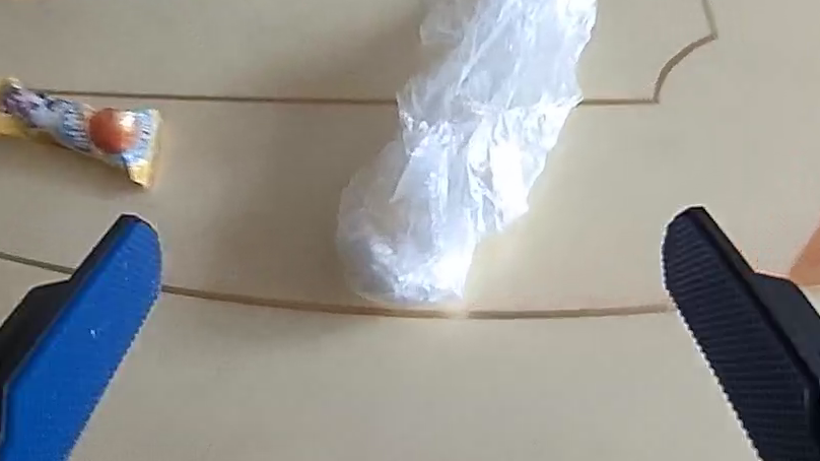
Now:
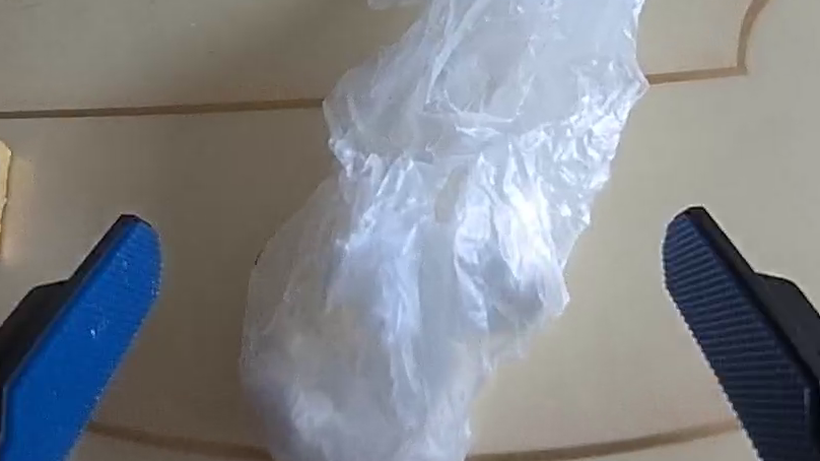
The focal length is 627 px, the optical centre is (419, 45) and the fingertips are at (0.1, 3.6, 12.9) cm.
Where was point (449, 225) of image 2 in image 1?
[465, 151]
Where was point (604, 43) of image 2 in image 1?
[558, 70]
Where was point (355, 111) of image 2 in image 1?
[415, 98]
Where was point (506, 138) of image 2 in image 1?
[498, 112]
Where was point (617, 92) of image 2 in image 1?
[564, 98]
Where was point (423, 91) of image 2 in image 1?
[455, 88]
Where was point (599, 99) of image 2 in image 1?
[552, 99]
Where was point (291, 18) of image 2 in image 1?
[369, 50]
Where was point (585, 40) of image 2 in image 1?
[547, 67]
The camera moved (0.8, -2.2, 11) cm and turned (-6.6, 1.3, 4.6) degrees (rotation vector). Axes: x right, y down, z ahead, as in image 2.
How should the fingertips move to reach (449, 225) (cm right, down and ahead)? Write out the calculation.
In image 1: (465, 151)
Lens distortion: small
Without the rotation = (465, 151) rotated by (6.6, -1.3, -4.6) degrees = (456, 74)
Disparity in y = 74 − 225 = -151 px
Pixels from centre = 74 − 45 = 29 px
Depth = (focal length × move down − pixels from centre × move ahead) ÷ disparity = (627 × (-2.2) − 29 × 11) ÷ (-151) = (-1379.4 − 319) ÷ (-151) = -1698.4 ÷ (-151) = 11.2 cm
Right of the camera = (x − centre x) × depth ÷ focal length = (449 − 419) × 11.2 ÷ 627 = 0.5 cm
Down from the camera = (y − centre y) × depth ÷ focal length = (225 − 45) × 11.2 ÷ 627 = 3.2 cm
Offset = (right, down, depth) − fingertips = (0.5, 3.2, 11.2) − (0.1, 3.6, 12.9) = (0.4, -0.4, -1.7) cm
Between the fingers? yes
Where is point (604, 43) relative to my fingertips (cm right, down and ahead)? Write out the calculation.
In image 1: (558, 70)
Lens distortion: small
Without the rotation = (558, 70) rotated by (6.6, -1.3, -4.6) degrees = (542, -13)
Disparity in x = 542 − 604 = -62 px
Pixels from centre = 542 − 419 = 123 px
Depth = (focal length × move right − pixels from centre × move ahead) ÷ disparity = (627 × 0.8 − 123 × 11) ÷ (-62) = (501.6 − 1353) ÷ (-62) = -851.4 ÷ (-62) = 13.7 cm
Right of the camera ≈ 4.2 cm
Down from the camera ≈ -0.1 cm
Offset = (right, down, depth) − fingertips = (4.2, -0.1, 13.7) − (0.1, 3.6, 12.9) = (4.1, -3.7, 0.8) cm
Between the fingers? no
